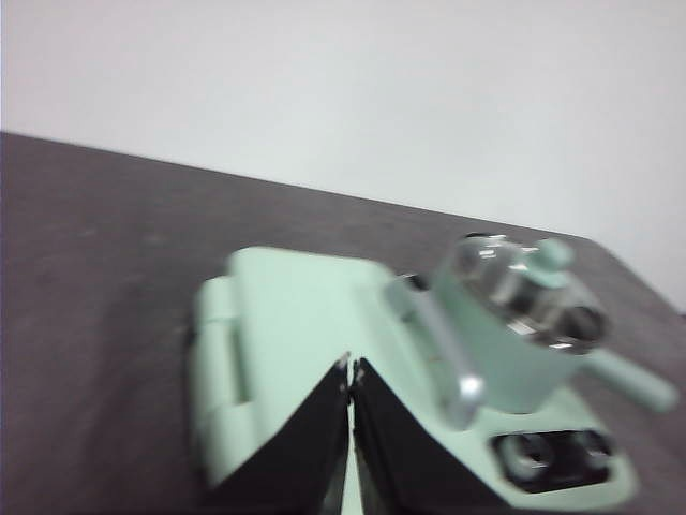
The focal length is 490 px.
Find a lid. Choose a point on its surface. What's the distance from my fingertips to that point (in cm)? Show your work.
Where the fingertips would meet: at (354, 375), depth ~ 12.3 cm
Lid: at (525, 283), depth ~ 43.6 cm
Forward = object depth - fingertip depth = 43.6 - 12.3 = 31.3 cm
Right of the fingertips ~ 15.5 cm
Down from the fingertips ~ -0.7 cm
Total distance = sqrt(forward**2 + right**2 + down**2) = sqrt(31.3**2 + 15.5**2 + (-0.7)**2) = 34.9 cm
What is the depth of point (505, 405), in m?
0.43
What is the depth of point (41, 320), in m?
0.40
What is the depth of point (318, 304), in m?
0.41
